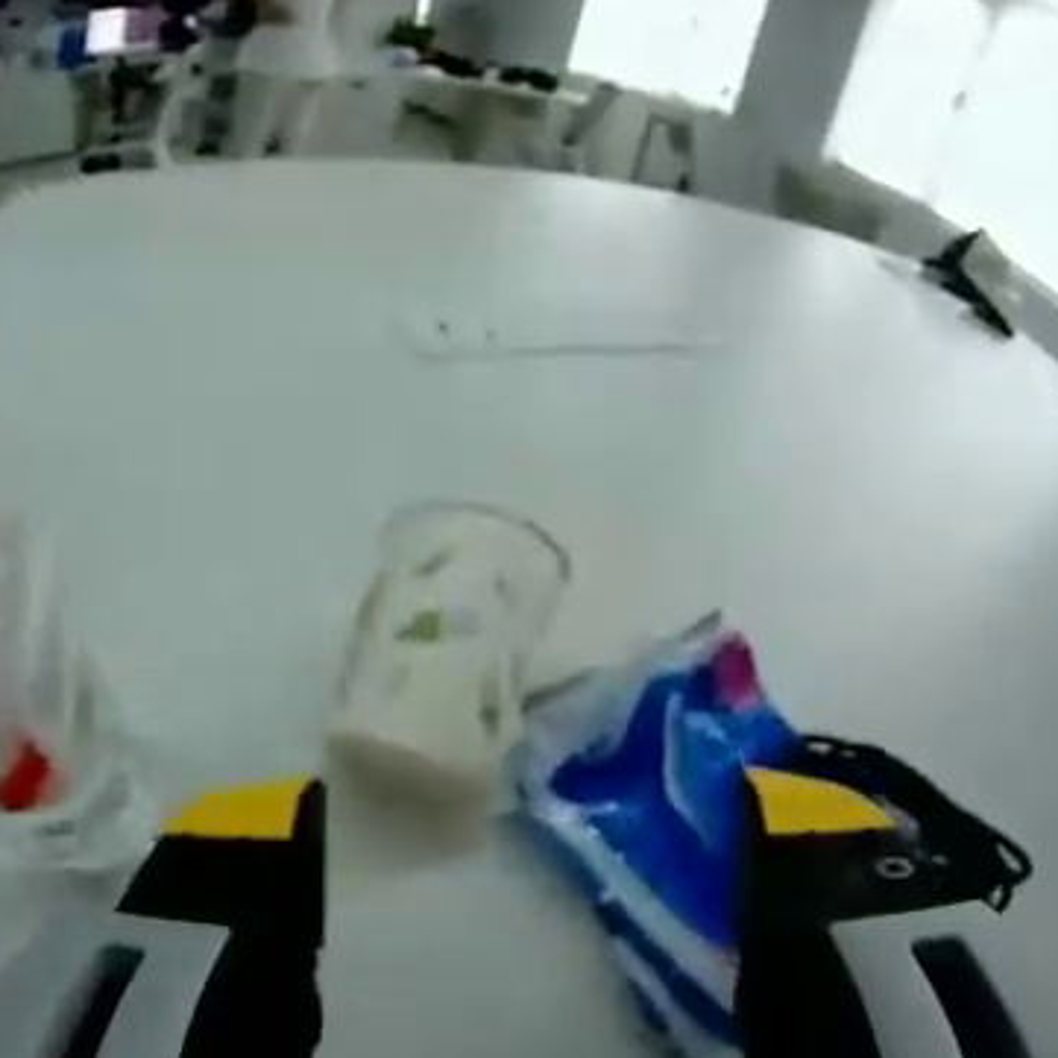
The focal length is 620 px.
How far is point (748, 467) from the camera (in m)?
0.391
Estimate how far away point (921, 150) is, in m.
1.940
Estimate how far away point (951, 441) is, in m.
0.536
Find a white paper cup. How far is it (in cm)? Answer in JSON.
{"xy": [461, 599], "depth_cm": 18.1}
